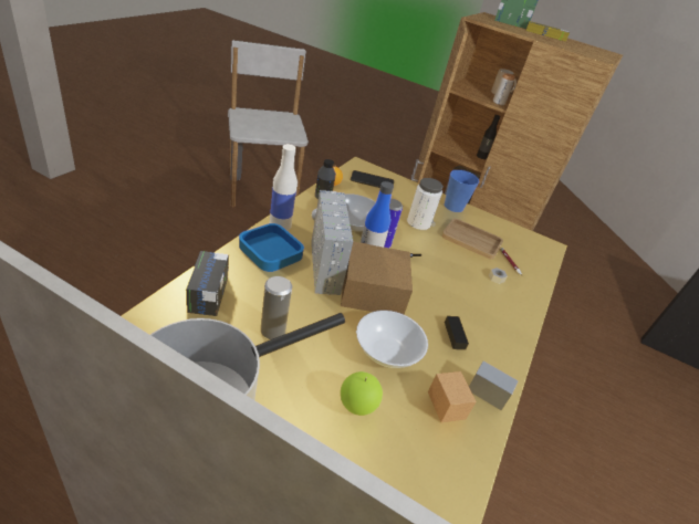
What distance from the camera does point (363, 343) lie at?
100.1cm

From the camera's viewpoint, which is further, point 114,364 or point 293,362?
point 293,362

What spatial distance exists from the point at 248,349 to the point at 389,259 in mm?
430

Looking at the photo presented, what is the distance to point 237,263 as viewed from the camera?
1.15 metres

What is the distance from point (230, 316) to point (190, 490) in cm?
38.3

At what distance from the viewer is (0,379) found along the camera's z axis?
5.867ft

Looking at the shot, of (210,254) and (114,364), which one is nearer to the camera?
(114,364)

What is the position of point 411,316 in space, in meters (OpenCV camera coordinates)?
(0.145, 0.127, 1.119)

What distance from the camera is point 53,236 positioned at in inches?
96.13

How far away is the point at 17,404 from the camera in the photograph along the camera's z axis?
5.670 feet

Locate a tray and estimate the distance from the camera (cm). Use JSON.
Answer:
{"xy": [271, 247], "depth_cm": 121.9}

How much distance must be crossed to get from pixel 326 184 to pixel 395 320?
20.76 inches

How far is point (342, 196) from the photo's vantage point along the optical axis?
1.17m

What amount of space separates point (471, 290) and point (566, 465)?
1179mm

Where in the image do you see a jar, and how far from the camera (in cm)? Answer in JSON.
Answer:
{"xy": [425, 203], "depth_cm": 135.3}

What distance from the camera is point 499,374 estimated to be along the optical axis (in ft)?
3.13

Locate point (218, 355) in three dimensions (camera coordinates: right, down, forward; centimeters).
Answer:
(-24.5, 17.5, 89.9)

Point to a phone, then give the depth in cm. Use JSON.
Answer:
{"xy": [368, 178], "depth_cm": 158.5}

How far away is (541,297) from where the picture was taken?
1.27 metres

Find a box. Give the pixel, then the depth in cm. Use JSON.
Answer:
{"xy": [492, 385], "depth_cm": 93.6}

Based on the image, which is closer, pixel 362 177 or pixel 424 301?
pixel 424 301
